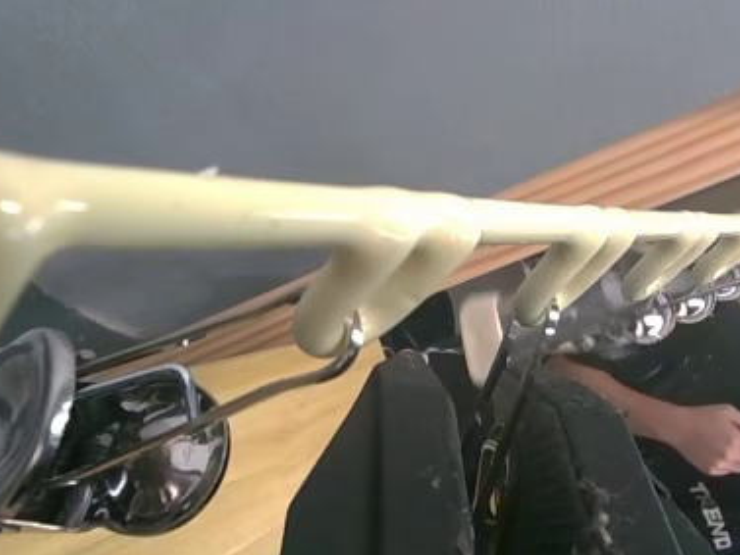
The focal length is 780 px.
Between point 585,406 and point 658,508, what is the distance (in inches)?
0.56

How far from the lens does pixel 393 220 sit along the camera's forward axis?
0.07 metres

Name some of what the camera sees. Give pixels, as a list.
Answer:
- small metal clips [195,461]

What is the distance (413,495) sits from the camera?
0.212ft

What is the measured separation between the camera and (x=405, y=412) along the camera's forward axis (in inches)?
2.91

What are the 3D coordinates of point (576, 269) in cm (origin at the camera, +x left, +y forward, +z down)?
(-2.4, 8.9, -0.1)

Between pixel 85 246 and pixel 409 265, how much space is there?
29mm

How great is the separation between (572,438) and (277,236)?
0.108 feet

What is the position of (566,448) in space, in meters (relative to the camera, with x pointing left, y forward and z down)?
(-0.018, 0.070, 0.016)

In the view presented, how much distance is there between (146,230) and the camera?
0.07m

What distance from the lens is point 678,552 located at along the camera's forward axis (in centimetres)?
6.1

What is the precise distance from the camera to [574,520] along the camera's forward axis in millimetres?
64

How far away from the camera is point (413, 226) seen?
71mm

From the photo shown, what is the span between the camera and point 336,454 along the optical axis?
0.07 m
